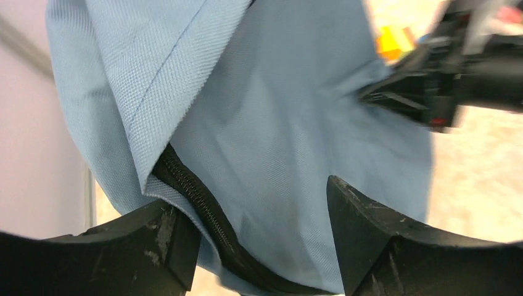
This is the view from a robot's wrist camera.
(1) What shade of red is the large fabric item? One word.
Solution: Blue-grey
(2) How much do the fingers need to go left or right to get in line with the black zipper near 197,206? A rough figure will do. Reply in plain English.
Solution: About 27 millimeters to the left.
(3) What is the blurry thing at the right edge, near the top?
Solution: A black gripper-like device
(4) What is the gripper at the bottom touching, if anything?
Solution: Apparently the fabric item with a zipper
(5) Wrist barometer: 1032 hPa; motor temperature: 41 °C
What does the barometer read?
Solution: 1032 hPa
